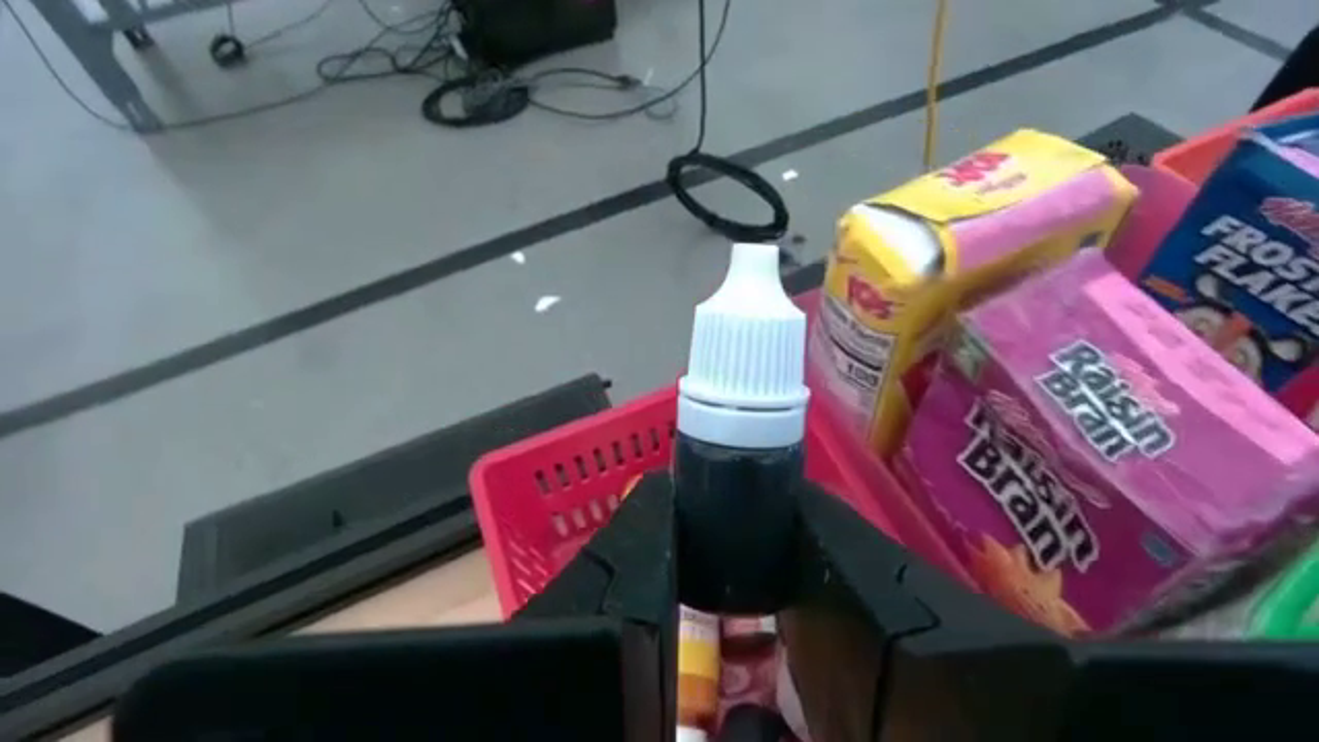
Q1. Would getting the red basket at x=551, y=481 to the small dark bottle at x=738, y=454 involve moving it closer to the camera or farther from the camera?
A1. Closer.

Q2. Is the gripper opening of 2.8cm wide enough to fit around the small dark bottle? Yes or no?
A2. Yes.

